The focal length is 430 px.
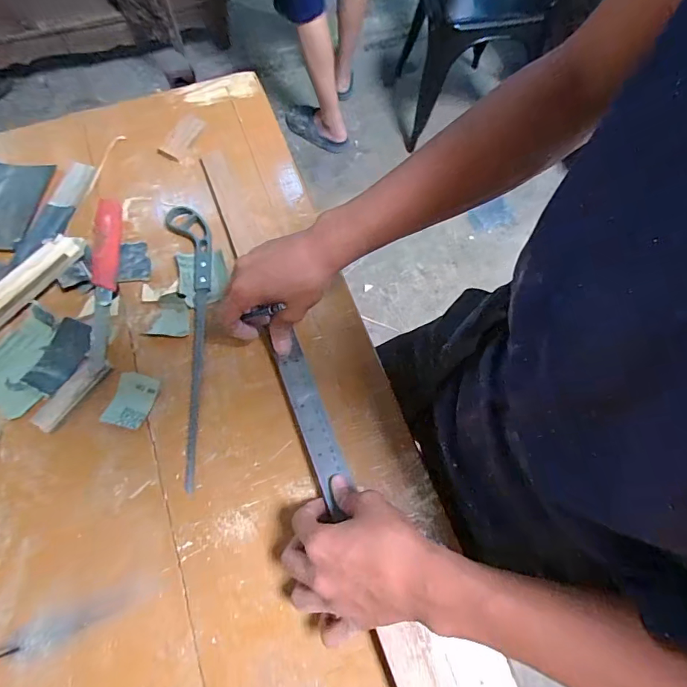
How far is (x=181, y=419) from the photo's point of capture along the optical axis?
43.8 cm

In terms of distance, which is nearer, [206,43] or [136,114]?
[136,114]

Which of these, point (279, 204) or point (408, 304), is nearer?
point (279, 204)

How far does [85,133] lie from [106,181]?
0.122 metres

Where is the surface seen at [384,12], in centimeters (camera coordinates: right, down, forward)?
(18.0, -143.9, 186.7)

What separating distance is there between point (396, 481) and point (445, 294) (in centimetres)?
107.1

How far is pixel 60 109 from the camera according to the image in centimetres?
171.9

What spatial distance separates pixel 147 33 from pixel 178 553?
1813mm

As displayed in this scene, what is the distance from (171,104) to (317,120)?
111.4 cm

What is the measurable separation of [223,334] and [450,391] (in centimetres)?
24.9

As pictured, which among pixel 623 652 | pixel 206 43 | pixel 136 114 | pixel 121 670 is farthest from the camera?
pixel 206 43

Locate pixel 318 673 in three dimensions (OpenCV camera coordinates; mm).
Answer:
(-21, 278, 362)

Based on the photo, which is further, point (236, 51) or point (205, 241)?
point (236, 51)

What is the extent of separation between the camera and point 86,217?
516mm

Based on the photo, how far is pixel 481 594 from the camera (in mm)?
275

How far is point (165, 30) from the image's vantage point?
1529 mm

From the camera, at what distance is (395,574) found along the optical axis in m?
0.298

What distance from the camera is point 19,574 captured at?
0.384 metres

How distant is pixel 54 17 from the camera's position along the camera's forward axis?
1.413 meters

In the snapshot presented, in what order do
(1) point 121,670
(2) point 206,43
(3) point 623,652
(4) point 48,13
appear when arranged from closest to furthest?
1. (3) point 623,652
2. (1) point 121,670
3. (4) point 48,13
4. (2) point 206,43

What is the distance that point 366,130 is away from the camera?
63.83 inches

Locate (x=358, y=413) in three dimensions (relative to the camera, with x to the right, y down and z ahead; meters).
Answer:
(0.016, 0.073, 0.449)

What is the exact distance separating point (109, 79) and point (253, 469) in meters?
1.940
